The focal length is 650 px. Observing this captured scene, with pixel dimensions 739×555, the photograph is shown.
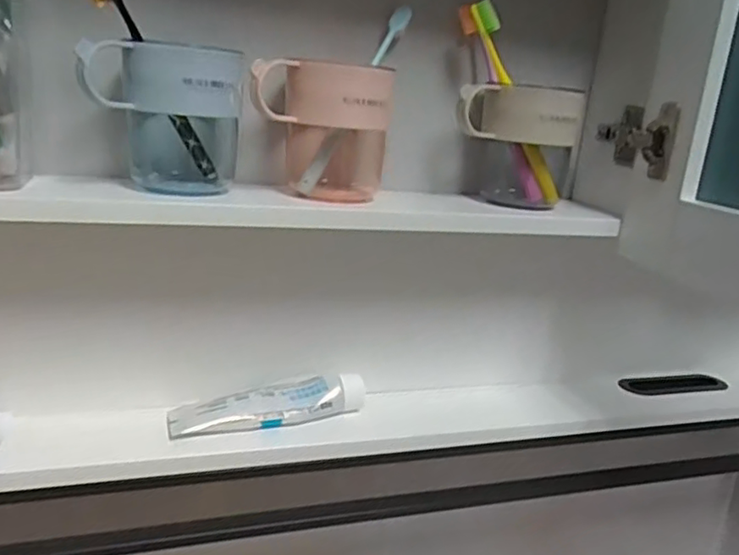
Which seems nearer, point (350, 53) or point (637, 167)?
point (637, 167)

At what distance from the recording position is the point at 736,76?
19.12 inches

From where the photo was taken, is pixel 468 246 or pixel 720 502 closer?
pixel 468 246

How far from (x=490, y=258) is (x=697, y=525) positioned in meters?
0.536

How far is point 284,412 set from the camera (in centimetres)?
54.4

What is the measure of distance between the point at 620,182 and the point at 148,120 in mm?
395

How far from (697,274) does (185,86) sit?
0.426 meters

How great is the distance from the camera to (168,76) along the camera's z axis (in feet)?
1.446

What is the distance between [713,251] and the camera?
499mm

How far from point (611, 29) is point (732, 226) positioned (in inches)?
9.45

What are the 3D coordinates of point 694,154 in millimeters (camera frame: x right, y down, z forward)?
(253, -95, 502)

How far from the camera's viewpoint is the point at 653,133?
0.528 metres

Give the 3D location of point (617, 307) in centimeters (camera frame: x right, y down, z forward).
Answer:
(23.8, 2.8, 62.2)

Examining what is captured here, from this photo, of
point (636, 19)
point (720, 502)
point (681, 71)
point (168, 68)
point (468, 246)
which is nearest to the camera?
point (168, 68)

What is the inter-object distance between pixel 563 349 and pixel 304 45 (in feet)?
1.305

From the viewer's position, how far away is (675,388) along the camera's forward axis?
2.222 ft

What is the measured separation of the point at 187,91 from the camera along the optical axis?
447 millimetres

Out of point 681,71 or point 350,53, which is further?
point 350,53

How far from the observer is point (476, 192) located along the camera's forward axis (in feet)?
1.928

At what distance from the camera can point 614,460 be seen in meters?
0.817

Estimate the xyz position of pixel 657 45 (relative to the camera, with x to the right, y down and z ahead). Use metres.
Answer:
(0.238, -0.192, 0.535)

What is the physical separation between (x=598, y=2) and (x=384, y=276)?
14.11 inches

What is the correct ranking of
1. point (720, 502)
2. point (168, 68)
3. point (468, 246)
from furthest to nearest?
point (720, 502)
point (468, 246)
point (168, 68)
